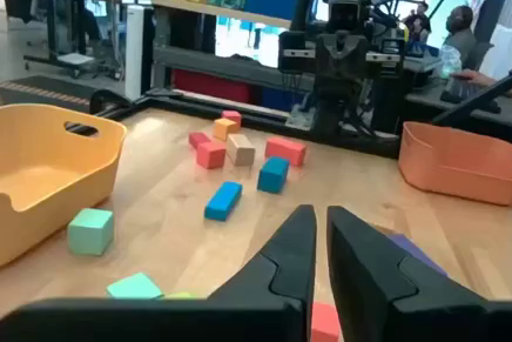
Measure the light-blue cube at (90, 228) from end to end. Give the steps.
Actual span ≈ 4.0 cm
Edges: (89, 253), (91, 209)
Span in pixels = √((91 - 89)² + (253 - 209)²) = 44 px
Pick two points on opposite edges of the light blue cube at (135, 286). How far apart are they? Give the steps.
Actual span ≈ 3.4 cm
Edges: (108, 286), (156, 286)
Span in pixels = 156 - 108 = 48 px
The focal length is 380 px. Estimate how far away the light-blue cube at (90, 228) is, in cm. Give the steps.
Distance from the camera = focal length × actual span / span in pixels = 380 × 4.0 / 44 = 34.5 cm
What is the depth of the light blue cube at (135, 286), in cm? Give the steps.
Distance from the camera = focal length × actual span / span in pixels = 380 × 3.4 / 48 = 26.9 cm
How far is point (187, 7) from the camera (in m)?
2.139
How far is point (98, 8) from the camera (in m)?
4.134
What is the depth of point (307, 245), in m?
0.080
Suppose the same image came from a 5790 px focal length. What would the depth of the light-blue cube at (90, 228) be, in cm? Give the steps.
Distance from the camera = focal length × actual span / span in pixels = 5790 × 4.0 / 44 = 526.4 cm
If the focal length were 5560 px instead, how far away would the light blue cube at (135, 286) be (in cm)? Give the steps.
Distance from the camera = focal length × actual span / span in pixels = 5560 × 3.4 / 48 = 393.8 cm
